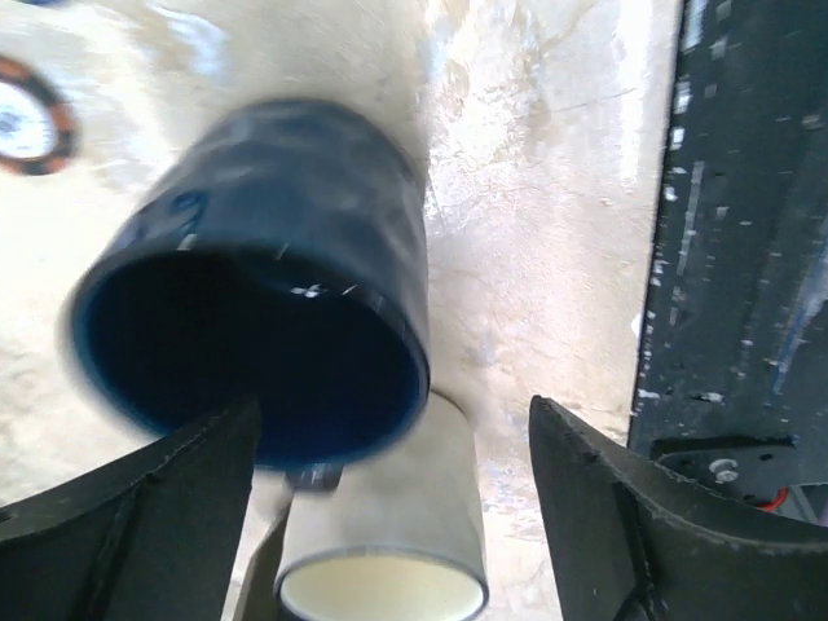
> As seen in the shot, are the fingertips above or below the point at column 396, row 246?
below
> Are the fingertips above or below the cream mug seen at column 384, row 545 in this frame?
above
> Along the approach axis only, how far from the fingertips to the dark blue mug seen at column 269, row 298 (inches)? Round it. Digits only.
3
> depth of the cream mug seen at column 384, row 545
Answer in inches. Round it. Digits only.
8
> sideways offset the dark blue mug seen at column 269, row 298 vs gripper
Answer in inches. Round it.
left by 2
